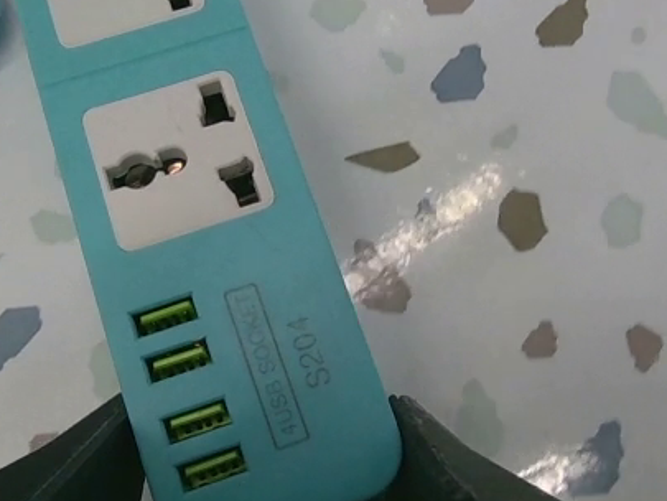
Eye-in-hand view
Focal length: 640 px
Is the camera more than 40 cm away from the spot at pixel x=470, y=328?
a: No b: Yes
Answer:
a
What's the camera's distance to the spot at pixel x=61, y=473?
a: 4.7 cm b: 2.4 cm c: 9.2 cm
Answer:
c
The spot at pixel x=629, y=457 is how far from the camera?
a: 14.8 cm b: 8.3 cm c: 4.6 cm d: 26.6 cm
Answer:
a
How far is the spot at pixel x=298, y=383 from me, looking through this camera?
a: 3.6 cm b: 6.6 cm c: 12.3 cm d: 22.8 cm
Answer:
c
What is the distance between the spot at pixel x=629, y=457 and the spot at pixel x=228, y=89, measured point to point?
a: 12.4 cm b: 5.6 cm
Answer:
a
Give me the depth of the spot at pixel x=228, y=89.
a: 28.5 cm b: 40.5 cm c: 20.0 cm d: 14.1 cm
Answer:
d
